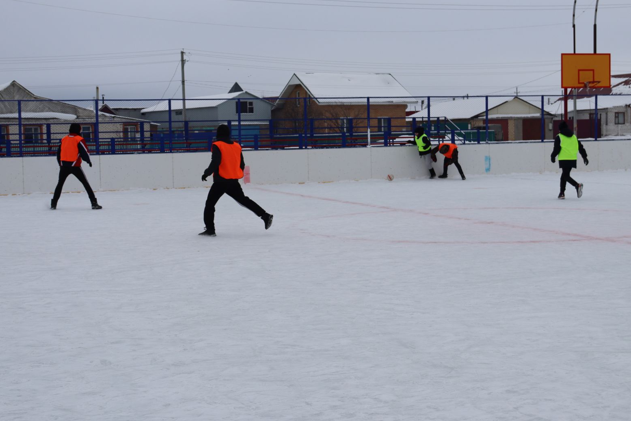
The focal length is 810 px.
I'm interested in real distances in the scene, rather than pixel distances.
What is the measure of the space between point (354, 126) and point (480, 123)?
126ft

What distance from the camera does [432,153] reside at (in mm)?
23831

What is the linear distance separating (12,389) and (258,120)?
22.0 meters

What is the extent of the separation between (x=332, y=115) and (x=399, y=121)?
43.0 feet

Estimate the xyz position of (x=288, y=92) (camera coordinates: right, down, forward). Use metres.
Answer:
(-2.29, -9.80, 66.91)

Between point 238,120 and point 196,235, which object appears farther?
point 238,120

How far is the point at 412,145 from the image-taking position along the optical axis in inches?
970

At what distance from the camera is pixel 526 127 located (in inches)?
2696

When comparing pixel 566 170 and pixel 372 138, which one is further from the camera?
pixel 372 138

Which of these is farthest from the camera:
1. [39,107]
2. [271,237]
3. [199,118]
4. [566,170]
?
[199,118]

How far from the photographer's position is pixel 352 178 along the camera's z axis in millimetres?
23861

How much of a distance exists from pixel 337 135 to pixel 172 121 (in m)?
5.51

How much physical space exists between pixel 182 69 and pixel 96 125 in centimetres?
3626

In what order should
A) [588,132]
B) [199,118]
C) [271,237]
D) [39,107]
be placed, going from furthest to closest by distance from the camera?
[199,118], [39,107], [588,132], [271,237]

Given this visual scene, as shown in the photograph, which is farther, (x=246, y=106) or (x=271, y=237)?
(x=246, y=106)

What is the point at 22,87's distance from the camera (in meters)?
72.8

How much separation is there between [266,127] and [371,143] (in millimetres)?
3511

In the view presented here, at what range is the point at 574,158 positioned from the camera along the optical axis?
1551 cm

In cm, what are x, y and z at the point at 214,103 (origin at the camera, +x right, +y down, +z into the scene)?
(-864, -916, 6865)

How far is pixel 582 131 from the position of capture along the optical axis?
56.1m

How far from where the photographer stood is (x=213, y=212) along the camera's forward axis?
35.2ft

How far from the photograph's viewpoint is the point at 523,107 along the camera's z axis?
71.6 metres

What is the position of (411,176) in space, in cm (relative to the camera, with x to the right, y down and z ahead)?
(291, -104, 2452)
